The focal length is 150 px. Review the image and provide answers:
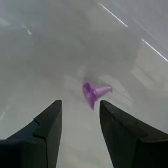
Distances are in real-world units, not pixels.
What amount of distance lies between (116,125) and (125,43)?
59mm

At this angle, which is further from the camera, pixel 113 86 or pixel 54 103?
pixel 113 86

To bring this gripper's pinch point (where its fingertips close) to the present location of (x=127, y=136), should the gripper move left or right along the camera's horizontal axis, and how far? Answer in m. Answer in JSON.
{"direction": "right", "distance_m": 0.020}

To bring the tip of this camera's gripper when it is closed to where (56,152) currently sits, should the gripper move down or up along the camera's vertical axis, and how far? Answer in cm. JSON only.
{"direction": "down", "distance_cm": 1.8}

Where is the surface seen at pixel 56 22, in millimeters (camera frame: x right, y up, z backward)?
(-18, 40, -96)

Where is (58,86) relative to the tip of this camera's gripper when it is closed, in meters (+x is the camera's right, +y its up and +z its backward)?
(-0.020, 0.016, -0.008)

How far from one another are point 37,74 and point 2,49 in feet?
0.096

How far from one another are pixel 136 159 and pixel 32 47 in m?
0.088

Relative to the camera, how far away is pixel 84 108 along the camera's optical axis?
5.12 inches

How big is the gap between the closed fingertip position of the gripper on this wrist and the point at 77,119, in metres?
0.028

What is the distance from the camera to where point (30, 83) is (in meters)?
0.113

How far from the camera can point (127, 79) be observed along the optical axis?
0.123 m

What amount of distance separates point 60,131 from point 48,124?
2.7 cm

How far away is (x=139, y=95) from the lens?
0.433ft

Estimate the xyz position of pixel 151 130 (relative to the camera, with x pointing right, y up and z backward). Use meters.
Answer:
(0.029, -0.020, -0.069)

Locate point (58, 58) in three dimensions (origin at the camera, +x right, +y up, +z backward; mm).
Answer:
(-19, 18, -107)

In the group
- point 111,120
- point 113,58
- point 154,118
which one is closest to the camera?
point 111,120

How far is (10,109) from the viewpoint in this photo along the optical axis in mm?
121

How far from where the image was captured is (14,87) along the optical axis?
113 millimetres

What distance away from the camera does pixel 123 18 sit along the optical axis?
10.2cm

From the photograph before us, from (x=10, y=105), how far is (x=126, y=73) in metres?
0.097

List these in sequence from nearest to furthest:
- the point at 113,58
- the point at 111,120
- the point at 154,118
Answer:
1. the point at 111,120
2. the point at 113,58
3. the point at 154,118

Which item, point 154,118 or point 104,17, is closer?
point 104,17

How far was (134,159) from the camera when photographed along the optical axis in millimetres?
66

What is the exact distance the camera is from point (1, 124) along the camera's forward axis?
0.414ft

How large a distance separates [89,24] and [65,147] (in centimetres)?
11.5

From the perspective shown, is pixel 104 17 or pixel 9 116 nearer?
pixel 104 17
